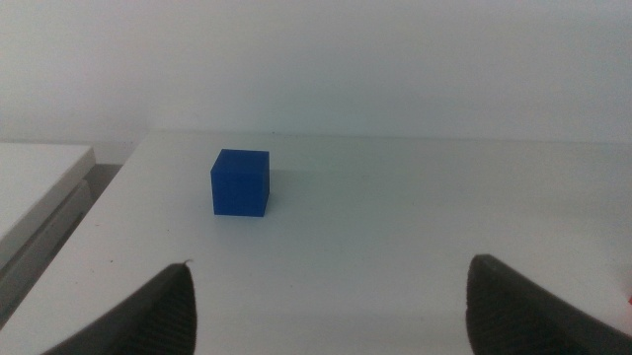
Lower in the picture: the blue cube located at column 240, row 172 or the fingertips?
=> the fingertips
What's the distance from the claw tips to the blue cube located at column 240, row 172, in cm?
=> roughly 32.6 cm
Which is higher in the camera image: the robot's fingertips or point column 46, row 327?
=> the robot's fingertips
